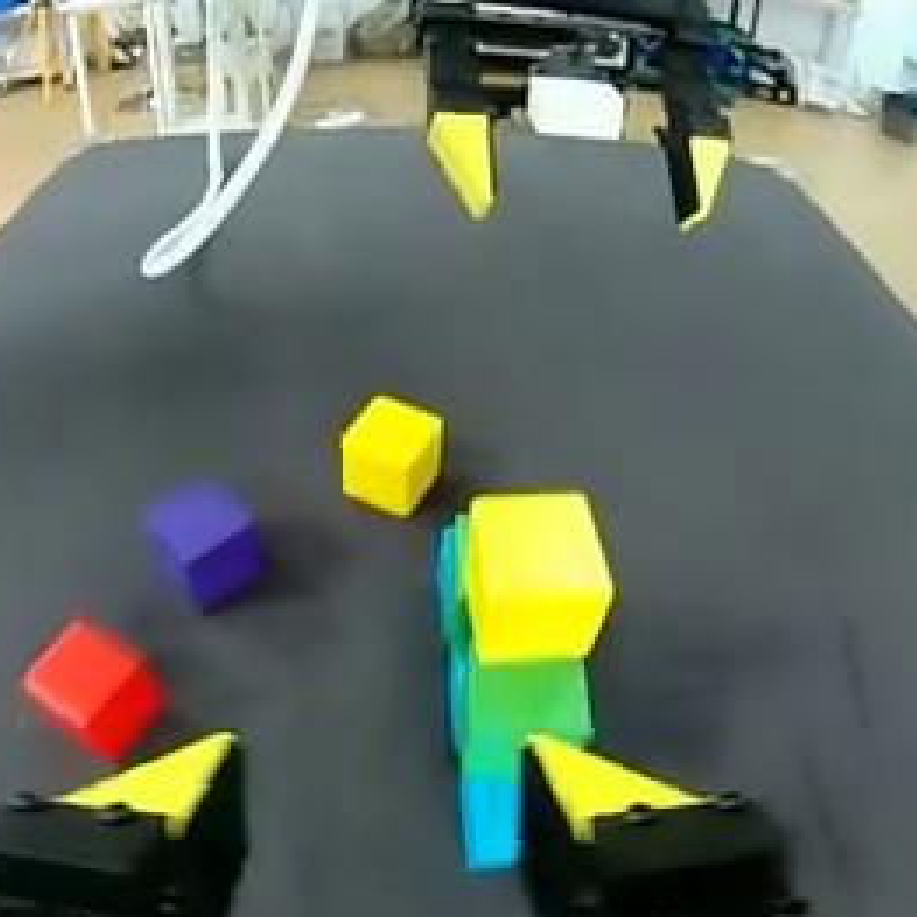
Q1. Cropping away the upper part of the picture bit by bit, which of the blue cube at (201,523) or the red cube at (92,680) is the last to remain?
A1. the red cube

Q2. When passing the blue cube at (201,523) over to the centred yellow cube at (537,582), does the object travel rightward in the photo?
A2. yes

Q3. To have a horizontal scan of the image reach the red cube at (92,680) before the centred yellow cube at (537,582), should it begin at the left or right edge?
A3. left

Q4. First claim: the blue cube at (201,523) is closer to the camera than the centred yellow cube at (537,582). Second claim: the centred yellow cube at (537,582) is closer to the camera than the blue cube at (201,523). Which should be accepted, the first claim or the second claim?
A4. the second claim

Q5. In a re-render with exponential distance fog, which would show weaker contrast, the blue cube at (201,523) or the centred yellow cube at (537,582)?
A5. the blue cube

